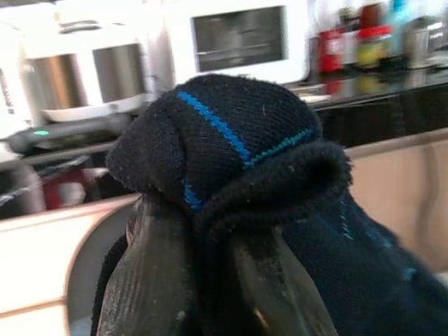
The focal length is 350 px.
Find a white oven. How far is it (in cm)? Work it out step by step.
Location: (235, 26)
Edges: (167, 29), (307, 27)
Apparent span = √((307 - 167)² + (29 - 27)²) = 140 px
Physical span ≈ 30.9 cm
Distance = focal length × physical span / apparent span = 350 × 30.9 / 140 = 77.2 cm
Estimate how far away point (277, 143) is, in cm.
7.0
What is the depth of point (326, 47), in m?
1.002
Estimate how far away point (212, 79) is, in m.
0.077
